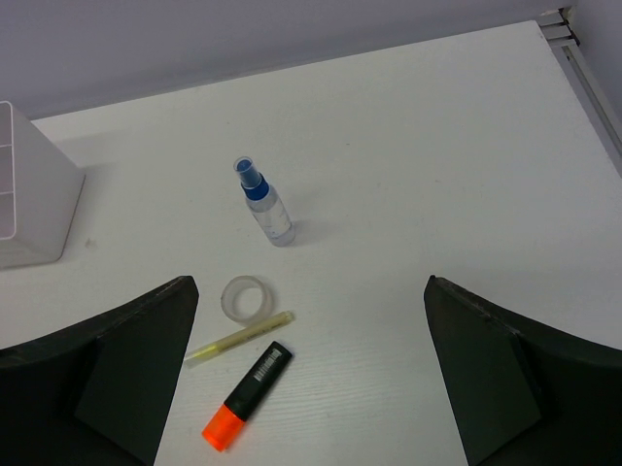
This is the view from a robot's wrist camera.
Please tell me how long the orange highlighter is. Round it.

10 centimeters.

Quick one: depth of the blue-capped bottle? Round it.

36 centimeters.

the blue-capped bottle, width
Round it.

3 centimeters.

Distance of the blue-capped bottle at x=266, y=208 relative to the orange highlighter at x=247, y=395? Round it.

17 centimeters.

How much distance separates the camera from the orange highlighter? Round it.

35 centimeters.

